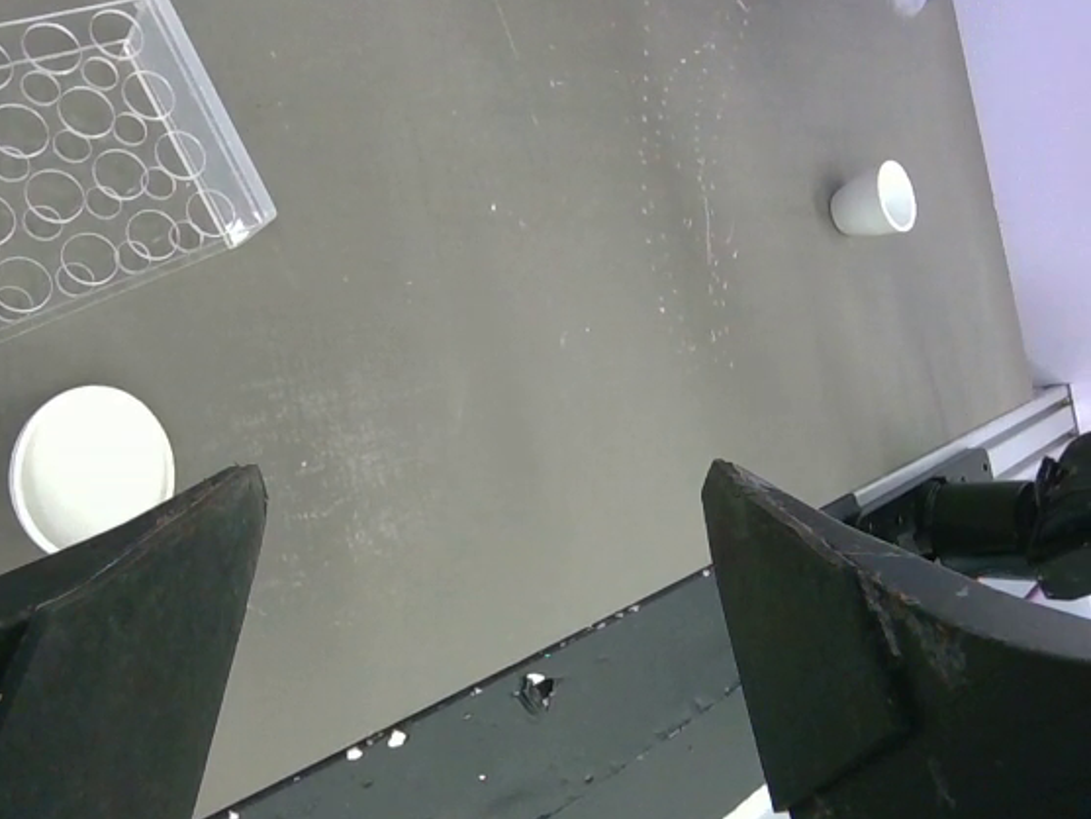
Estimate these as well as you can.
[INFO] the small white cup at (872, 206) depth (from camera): 474 mm
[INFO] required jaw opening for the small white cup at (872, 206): 52 mm
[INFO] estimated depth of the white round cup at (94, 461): 223 mm
